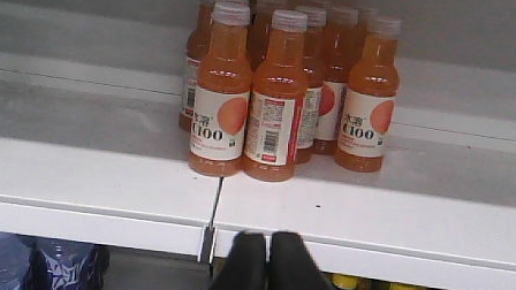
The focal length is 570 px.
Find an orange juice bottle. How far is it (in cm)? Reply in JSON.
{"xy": [281, 85], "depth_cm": 63.8}
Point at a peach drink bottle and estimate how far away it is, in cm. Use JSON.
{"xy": [373, 77], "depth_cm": 70.5}
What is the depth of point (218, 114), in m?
0.639
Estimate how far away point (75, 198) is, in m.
0.582
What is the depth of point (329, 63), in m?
0.738
